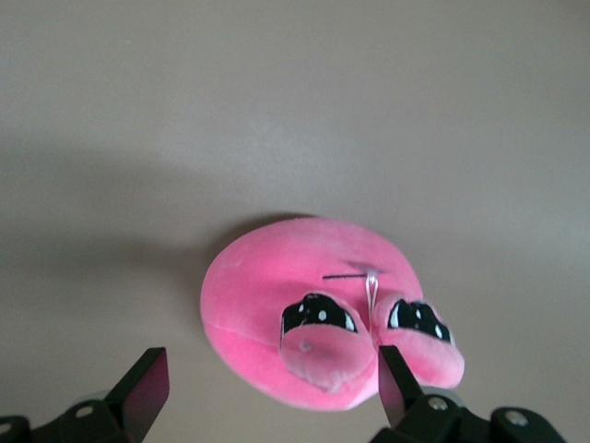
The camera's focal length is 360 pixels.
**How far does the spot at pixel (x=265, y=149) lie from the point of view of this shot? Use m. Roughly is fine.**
The depth is 0.33 meters.

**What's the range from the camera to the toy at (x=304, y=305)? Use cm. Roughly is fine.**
That's 20 centimeters.

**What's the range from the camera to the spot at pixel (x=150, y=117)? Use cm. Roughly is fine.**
It's about 30 centimeters away.

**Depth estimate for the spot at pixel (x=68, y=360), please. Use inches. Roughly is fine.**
Roughly 13 inches.

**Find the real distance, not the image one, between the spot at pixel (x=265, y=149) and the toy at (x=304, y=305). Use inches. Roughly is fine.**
Estimated: 7 inches.

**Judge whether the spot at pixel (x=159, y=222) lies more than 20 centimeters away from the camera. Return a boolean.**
true

